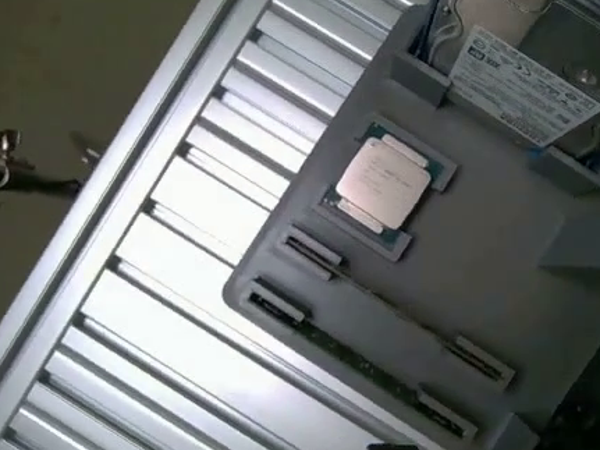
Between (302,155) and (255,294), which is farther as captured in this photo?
(302,155)

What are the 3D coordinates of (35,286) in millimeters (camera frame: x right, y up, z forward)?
(-157, -37, 338)

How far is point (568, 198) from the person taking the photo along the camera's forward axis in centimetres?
30.2

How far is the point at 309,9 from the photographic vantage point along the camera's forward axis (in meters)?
0.335

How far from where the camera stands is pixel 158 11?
50.10 inches

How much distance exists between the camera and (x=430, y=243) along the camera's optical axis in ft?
1.011

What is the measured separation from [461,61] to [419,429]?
199mm

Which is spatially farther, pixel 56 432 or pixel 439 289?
pixel 56 432

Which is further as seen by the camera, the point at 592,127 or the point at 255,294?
the point at 255,294

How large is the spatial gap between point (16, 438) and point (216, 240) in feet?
0.567

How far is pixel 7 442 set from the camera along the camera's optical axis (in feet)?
1.101

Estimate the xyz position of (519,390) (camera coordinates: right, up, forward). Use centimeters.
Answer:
(12.4, -9.4, 29.5)

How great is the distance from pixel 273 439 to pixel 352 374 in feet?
0.210

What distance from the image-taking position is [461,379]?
11.76 inches

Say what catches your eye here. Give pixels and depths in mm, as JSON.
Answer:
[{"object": "ram", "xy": [358, 353], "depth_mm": 307}, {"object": "processor", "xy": [383, 181], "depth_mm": 300}]

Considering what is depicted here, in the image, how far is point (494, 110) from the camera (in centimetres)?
27.9

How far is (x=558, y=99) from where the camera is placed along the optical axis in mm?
227

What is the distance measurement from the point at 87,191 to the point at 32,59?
1.144m
